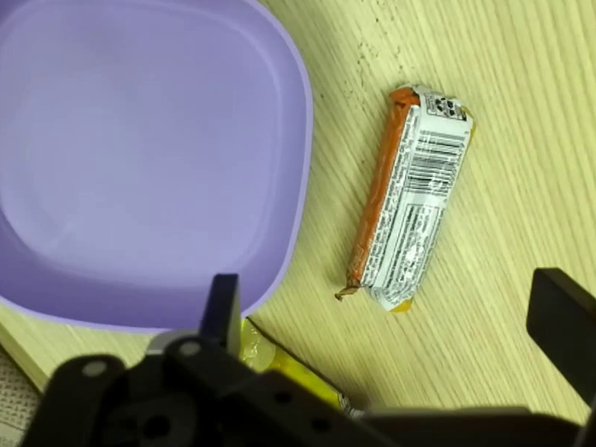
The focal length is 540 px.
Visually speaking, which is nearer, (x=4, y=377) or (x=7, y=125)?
(x=7, y=125)

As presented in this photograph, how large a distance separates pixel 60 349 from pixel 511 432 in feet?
1.006

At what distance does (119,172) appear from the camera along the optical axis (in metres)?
0.292

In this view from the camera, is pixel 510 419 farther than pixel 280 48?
No

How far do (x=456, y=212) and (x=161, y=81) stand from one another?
0.179 meters

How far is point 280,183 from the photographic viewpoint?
29.3 cm

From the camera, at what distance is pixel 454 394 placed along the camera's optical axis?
1.170ft

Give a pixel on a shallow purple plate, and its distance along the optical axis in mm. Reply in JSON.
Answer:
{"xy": [130, 133], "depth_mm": 285}

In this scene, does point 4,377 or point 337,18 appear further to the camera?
point 4,377

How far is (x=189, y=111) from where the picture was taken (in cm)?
28.3

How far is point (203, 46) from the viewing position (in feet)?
0.892

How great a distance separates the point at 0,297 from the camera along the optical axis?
0.283 metres

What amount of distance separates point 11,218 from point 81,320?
0.069m

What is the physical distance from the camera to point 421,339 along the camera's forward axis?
13.41 inches

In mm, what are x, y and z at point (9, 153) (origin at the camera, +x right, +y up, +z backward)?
(-154, 37, -285)

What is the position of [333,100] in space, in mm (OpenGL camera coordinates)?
(19, 65, -287)

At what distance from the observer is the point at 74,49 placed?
26.9cm

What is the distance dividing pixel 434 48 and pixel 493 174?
0.078 meters
